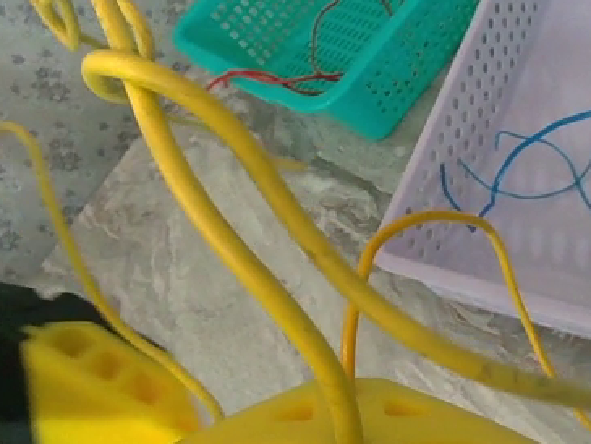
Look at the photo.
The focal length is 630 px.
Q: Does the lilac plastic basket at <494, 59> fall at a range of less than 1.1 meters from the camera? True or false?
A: True
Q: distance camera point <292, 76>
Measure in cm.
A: It's roughly 64.8 centimeters from the lens.
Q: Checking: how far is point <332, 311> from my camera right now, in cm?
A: Approximately 49.0 centimeters.
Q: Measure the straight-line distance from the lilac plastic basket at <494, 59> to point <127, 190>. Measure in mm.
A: About 436 millimeters apart.
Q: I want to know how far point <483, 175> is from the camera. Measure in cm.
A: Around 46.9 centimeters.
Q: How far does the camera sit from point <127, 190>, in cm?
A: 72.2 centimeters, roughly.
